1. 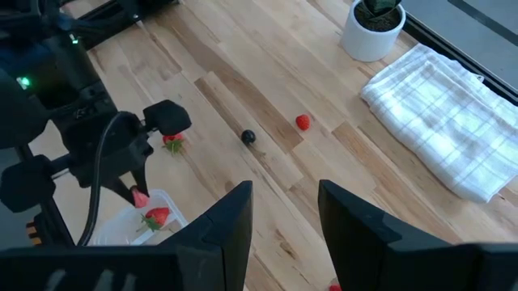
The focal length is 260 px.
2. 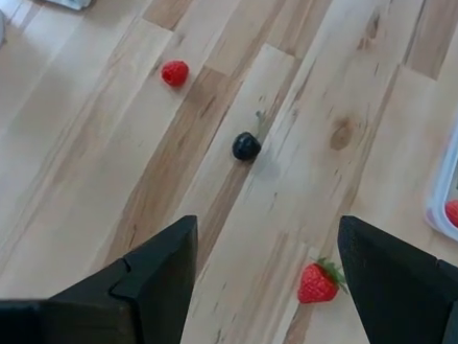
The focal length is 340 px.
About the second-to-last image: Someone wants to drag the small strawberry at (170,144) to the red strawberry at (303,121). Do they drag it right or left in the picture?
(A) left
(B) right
(B)
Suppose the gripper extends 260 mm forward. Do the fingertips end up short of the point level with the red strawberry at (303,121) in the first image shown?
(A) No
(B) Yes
(B)
